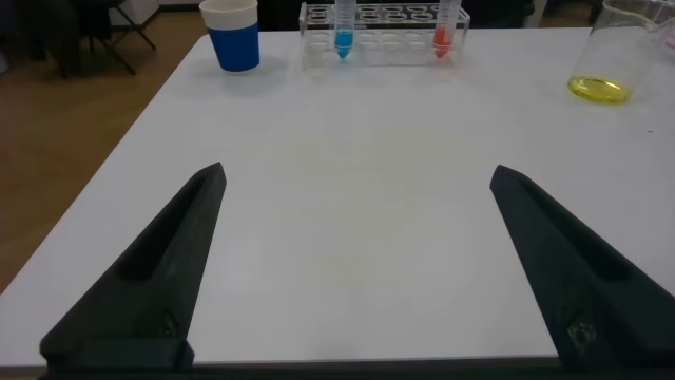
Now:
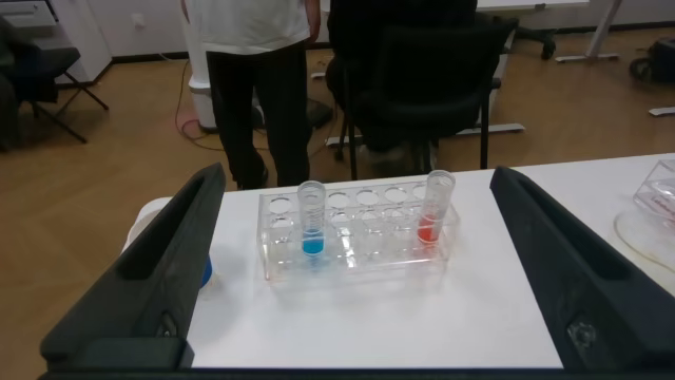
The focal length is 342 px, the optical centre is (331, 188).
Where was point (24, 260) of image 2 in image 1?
[85, 160]
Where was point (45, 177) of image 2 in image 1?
[101, 100]
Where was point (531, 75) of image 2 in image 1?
hidden
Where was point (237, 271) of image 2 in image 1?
[280, 66]
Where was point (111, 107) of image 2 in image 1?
[157, 46]
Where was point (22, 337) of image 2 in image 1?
hidden
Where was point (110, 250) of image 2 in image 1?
hidden
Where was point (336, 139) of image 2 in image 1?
hidden
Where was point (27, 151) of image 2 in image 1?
[85, 79]
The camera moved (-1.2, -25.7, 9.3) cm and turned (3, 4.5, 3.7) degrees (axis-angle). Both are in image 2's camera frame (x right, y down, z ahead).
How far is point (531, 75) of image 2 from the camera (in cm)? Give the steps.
Match in image 1: hidden, so can't triangulate
Depth by eye: about 259.4 cm
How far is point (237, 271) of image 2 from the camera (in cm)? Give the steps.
Match in image 1: (280, 66)
Lens distortion: small
With the camera's turn undone = (280, 66) rotated by (-3, -4.5, -3.7) degrees = (246, 88)
Disparity in y = 88 - 271 = -183 px
Pixels from centre = 88 - 188 = -100 px
Depth = (focal length * move down - pixels from centre * move ahead) / disparity = (342 * (-25.7) - (-100) * 9.3) / (-183) = (-8789.4 - (-930)) / (-183) = -7859.4 / (-183) = 42.9 cm
